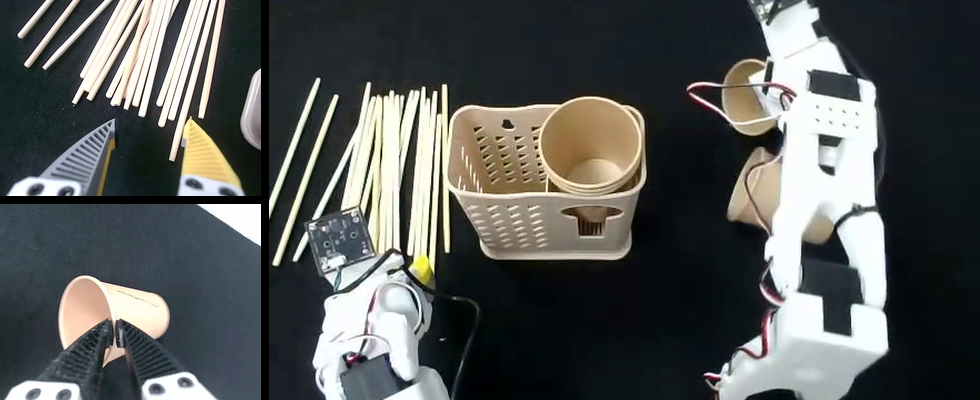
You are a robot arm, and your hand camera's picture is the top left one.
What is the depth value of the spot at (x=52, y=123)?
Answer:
6.7 inches.
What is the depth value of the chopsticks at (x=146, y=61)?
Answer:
7.0 inches.
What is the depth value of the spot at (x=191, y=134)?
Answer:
4.5 inches.
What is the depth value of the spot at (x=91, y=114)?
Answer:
6.7 inches.
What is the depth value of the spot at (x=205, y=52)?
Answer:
7.2 inches.
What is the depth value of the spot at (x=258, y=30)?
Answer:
7.3 inches.
